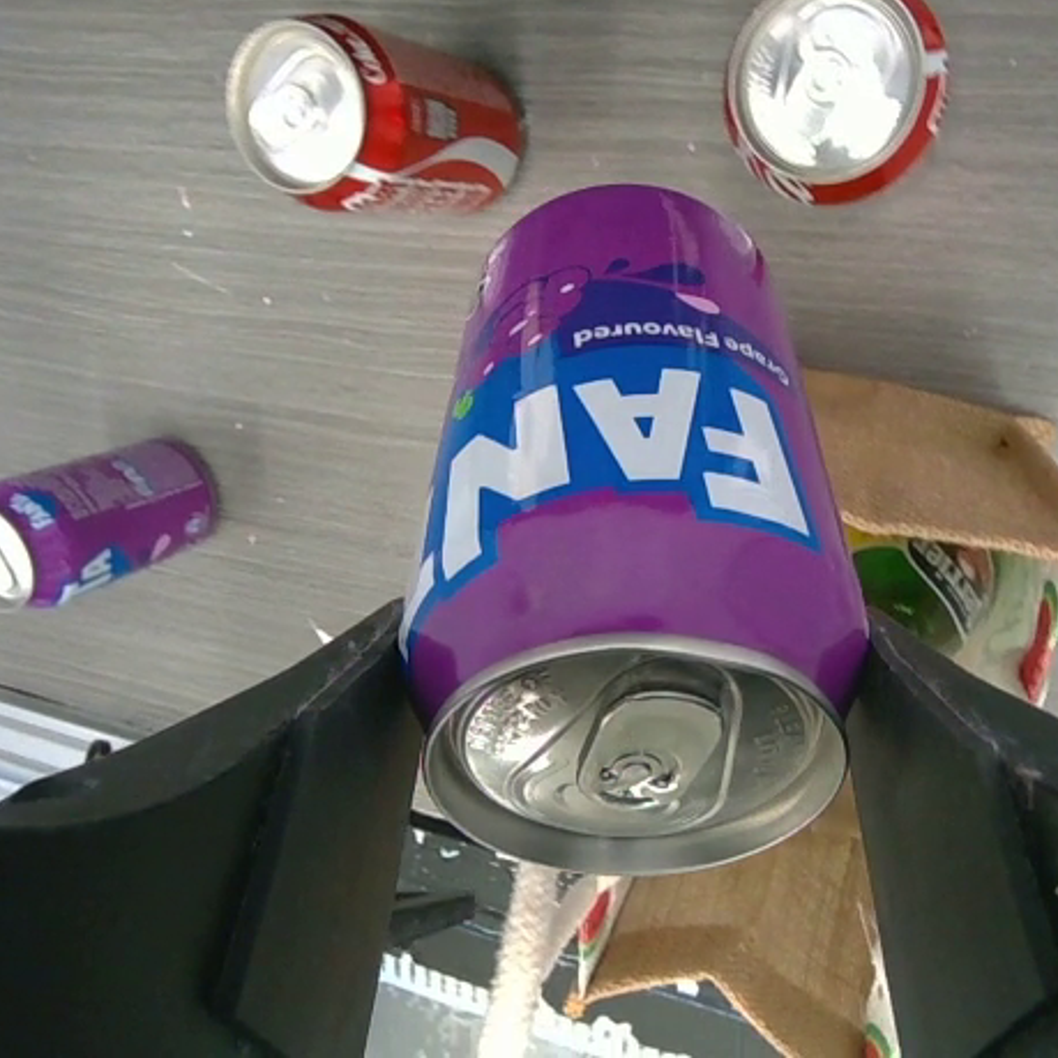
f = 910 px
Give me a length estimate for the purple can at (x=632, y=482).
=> Approx. 11.9 centimetres.
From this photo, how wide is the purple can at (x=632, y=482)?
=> Approx. 6.1 centimetres.
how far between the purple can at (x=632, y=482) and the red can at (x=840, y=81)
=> Approx. 18.8 centimetres.
